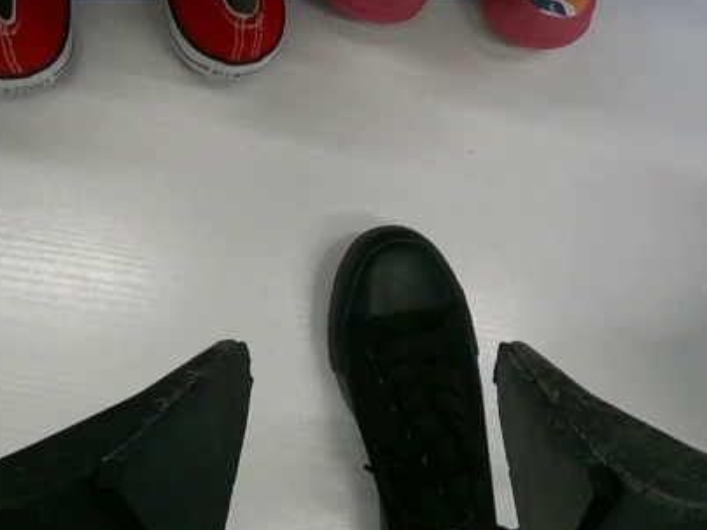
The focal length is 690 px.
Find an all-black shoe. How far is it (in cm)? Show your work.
Location: (399, 327)
Edges: (370, 468), (485, 444)
Span in the image = sqrt((485 - 370)^2 + (468 - 444)^2) = 117 px
Actual span: about 6.5 cm
Distance = focal length * actual span / span in the image = 690 * 6.5 / 117 = 38.3 cm
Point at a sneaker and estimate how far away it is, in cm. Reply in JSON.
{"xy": [224, 27], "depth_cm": 33.8}
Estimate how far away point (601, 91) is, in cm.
50.8
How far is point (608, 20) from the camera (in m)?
0.517
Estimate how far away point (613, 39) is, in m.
0.516
